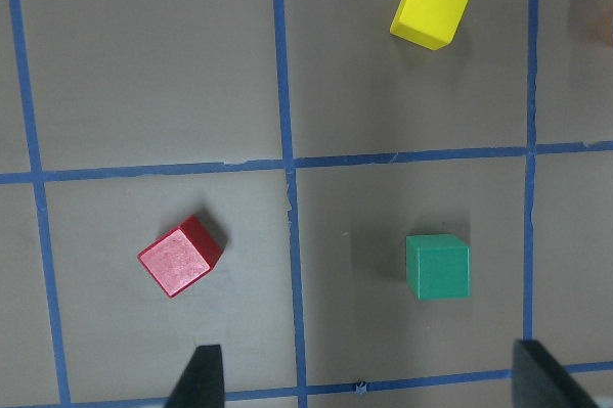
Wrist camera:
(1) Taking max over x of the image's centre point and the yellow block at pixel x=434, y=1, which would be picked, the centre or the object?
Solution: the object
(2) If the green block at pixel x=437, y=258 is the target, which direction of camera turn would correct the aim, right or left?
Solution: right
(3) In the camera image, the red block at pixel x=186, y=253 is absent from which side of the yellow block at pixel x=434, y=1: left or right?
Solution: right
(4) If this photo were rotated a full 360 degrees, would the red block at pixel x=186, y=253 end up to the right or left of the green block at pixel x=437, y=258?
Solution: left
